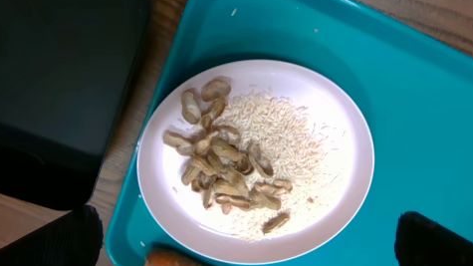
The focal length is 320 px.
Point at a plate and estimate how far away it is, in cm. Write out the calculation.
Pixel: (285, 79)
Endpoints: (137, 161), (373, 161)
Span in the image = 373 - 137 = 236 px
True span ~ 18.5 cm
Depth = focal length * true span / span in the image = 320 * 18.5 / 236 = 25.1 cm
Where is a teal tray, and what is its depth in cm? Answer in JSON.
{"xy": [469, 130], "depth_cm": 27.1}
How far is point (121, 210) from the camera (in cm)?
27.5
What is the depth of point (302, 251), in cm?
28.7
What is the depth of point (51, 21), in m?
0.224
